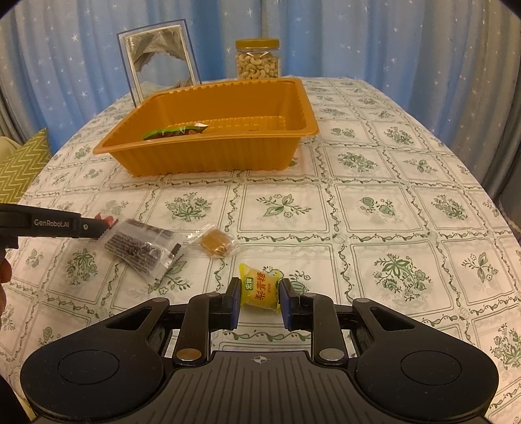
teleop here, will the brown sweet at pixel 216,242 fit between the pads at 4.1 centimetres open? yep
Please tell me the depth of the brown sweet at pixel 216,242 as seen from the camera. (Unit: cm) 19.8 centimetres
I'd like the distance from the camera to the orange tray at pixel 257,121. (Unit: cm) 37.9 centimetres
